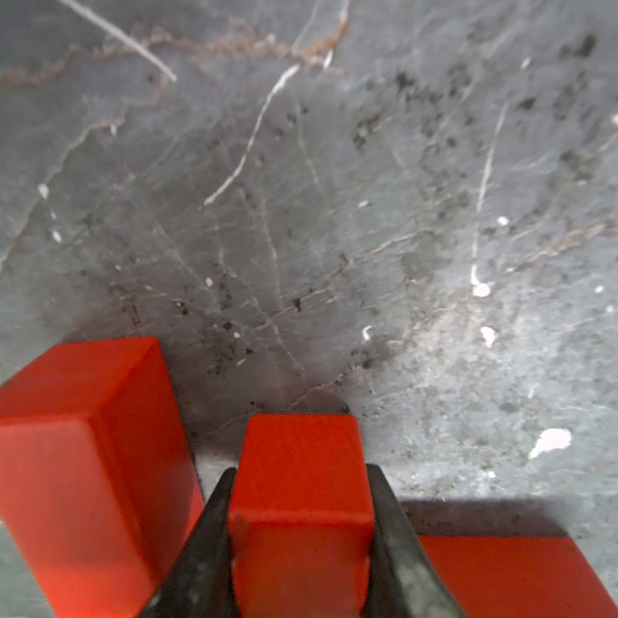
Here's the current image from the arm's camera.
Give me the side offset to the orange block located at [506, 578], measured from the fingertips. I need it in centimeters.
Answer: 5.9 cm right
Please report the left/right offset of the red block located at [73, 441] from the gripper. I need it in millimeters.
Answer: 43 mm left
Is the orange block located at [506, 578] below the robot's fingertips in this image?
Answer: yes
